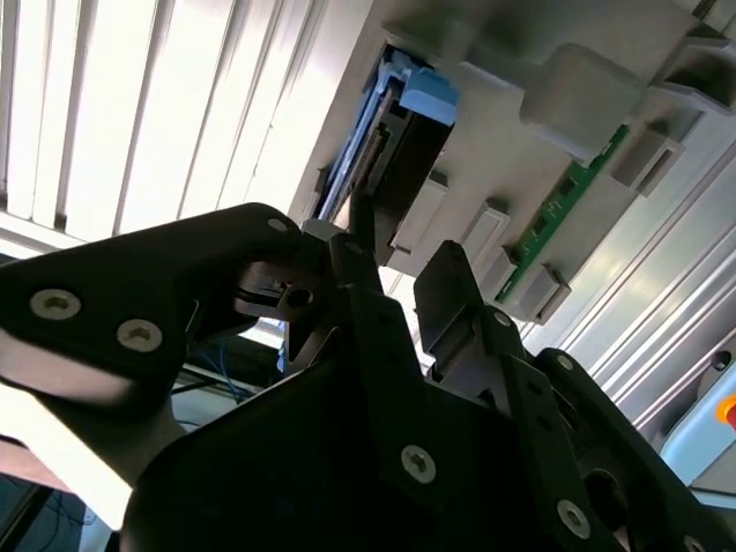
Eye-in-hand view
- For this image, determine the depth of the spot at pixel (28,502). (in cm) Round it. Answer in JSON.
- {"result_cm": 86}
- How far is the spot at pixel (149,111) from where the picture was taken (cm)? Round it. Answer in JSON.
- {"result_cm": 28}
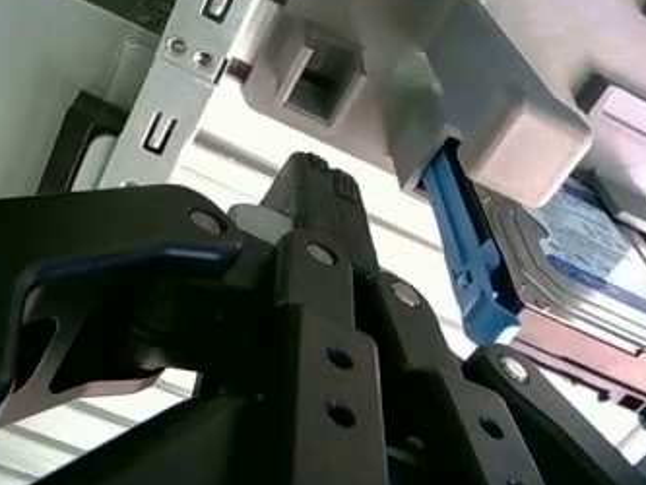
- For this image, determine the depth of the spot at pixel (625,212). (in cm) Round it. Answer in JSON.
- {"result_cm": 36}
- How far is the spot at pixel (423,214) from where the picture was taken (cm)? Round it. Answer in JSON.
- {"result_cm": 41}
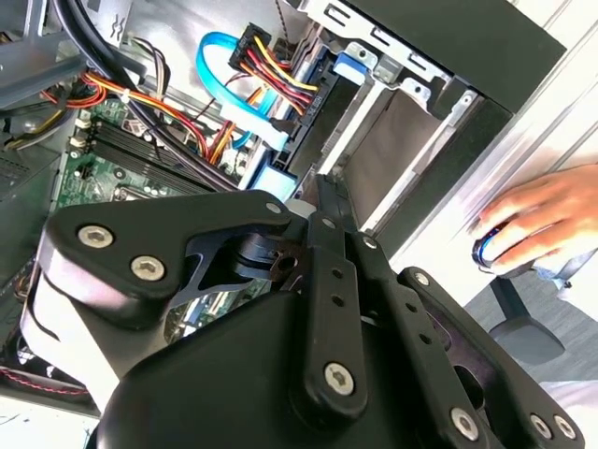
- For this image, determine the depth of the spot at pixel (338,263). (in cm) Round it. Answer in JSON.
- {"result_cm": 10}
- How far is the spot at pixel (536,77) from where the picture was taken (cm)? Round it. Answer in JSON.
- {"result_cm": 18}
